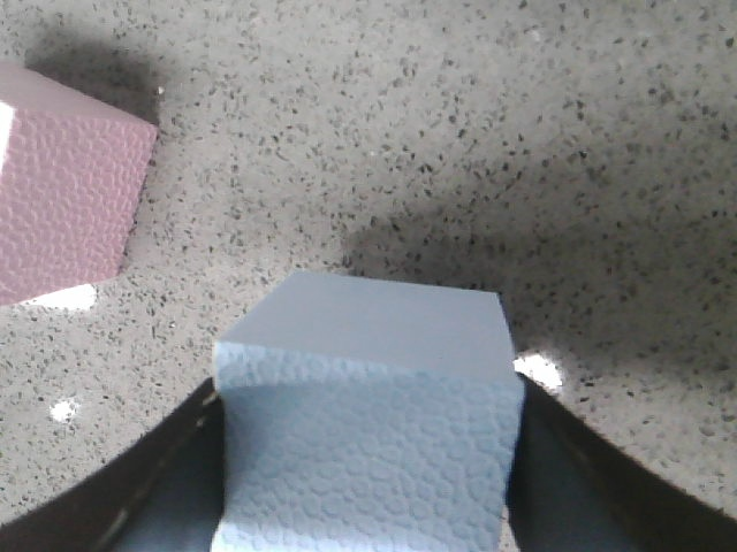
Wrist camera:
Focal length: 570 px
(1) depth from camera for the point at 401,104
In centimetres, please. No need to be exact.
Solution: 18 centimetres
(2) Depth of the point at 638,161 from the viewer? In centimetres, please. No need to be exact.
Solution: 16 centimetres
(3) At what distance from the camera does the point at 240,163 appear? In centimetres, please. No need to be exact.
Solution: 19 centimetres
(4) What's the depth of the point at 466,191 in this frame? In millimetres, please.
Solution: 176 millimetres
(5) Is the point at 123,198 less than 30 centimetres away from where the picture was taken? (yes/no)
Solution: yes
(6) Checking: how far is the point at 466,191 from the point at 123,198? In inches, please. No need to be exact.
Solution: 5 inches
